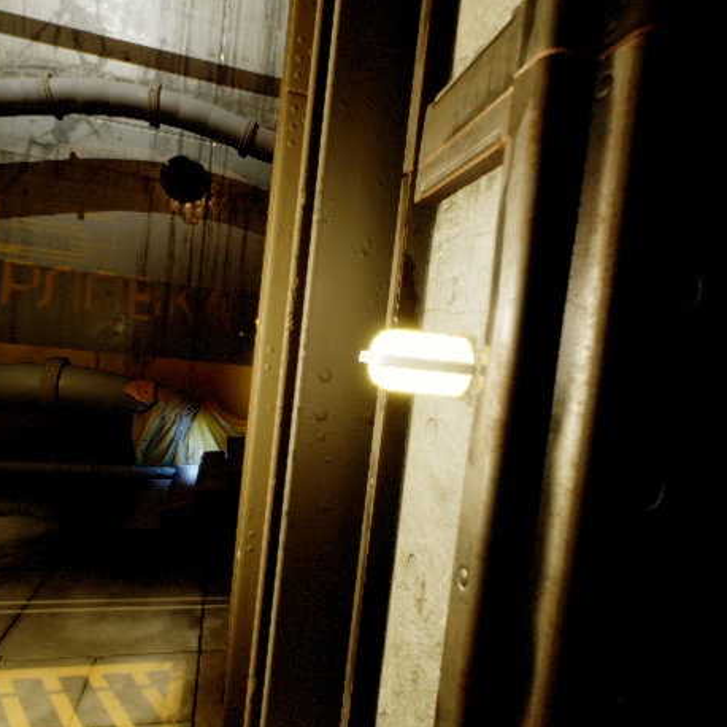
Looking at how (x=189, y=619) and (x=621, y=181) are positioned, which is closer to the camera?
(x=621, y=181)

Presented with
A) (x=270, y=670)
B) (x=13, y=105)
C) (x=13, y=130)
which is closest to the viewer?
(x=270, y=670)

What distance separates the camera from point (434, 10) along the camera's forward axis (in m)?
1.14

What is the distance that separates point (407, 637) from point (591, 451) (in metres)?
0.67

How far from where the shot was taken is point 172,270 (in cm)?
942

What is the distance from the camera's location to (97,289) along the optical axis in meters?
9.12

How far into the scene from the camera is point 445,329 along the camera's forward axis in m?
1.03

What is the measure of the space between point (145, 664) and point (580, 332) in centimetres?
440

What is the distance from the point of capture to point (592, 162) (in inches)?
26.1

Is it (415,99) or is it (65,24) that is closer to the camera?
(415,99)

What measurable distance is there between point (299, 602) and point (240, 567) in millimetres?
1923

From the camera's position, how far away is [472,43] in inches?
41.2

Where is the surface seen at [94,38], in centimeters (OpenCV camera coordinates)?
(-463, -558, 889)

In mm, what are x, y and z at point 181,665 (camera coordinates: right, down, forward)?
(-1400, 2332, 3853)

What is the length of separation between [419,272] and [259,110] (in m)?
9.84

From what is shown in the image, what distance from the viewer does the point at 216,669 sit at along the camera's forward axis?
152 inches

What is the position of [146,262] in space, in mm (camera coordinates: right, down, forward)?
(-3946, -1826, 9301)

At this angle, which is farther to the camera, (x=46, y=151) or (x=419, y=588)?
(x=46, y=151)

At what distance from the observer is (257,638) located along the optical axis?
1.73 meters

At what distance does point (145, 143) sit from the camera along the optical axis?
9183 millimetres

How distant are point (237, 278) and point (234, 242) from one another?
68cm

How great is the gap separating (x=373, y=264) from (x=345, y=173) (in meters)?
0.23

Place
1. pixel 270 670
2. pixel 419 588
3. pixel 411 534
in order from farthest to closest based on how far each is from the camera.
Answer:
pixel 270 670, pixel 411 534, pixel 419 588
